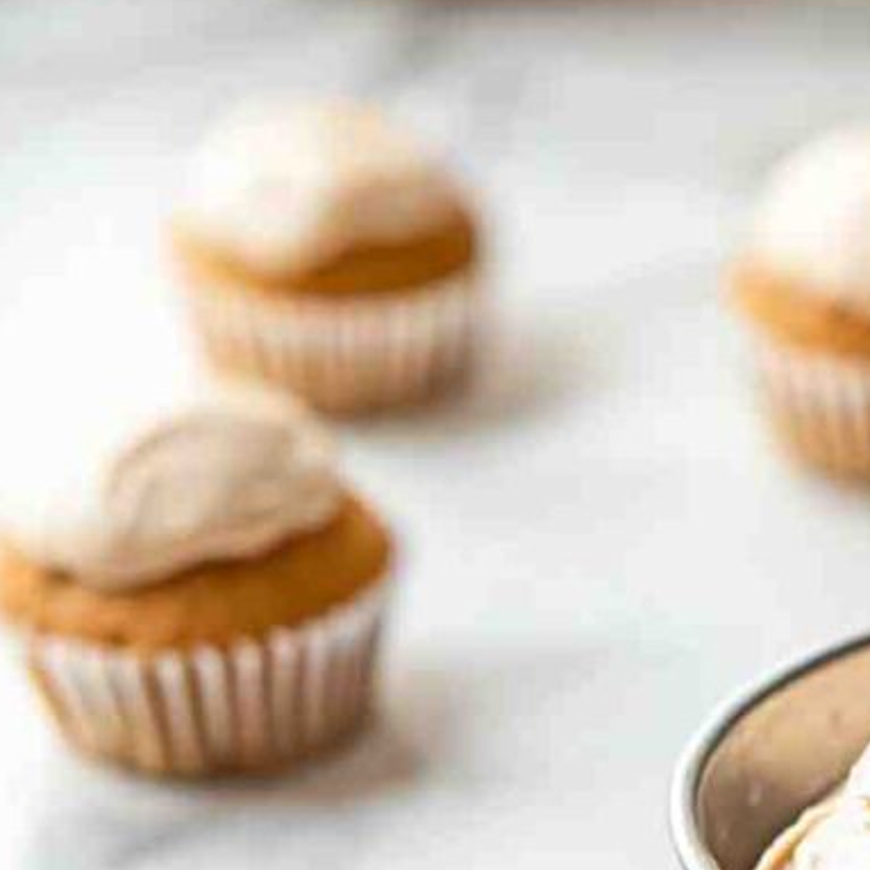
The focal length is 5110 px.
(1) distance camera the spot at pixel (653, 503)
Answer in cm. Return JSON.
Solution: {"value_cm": 63.0}
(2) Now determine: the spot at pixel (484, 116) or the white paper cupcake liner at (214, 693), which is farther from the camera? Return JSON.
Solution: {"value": "spot at pixel (484, 116)"}
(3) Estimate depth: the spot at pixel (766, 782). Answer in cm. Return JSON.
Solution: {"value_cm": 51.0}
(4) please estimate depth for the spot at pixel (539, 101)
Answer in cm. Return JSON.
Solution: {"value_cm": 73.6}
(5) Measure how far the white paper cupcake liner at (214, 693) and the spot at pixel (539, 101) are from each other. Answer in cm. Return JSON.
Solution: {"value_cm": 19.1}
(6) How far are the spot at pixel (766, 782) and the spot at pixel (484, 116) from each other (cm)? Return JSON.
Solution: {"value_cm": 24.3}
